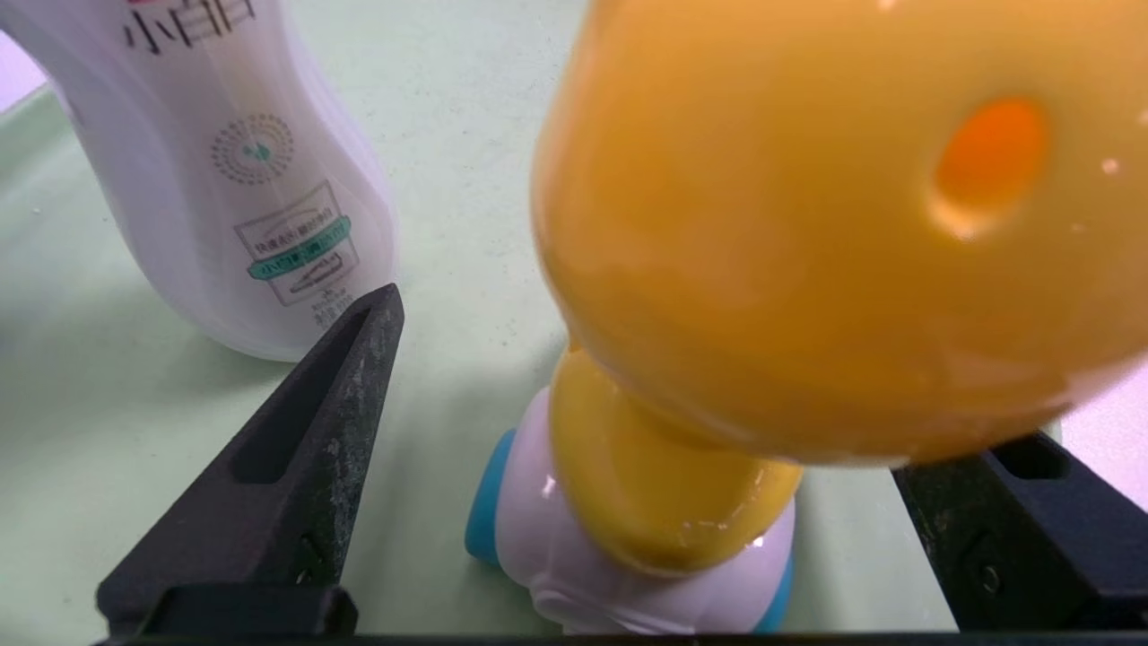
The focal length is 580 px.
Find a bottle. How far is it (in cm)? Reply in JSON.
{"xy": [229, 151], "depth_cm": 8.2}
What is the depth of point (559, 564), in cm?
9.0
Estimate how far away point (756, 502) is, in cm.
7.9
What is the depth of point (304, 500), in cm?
7.4
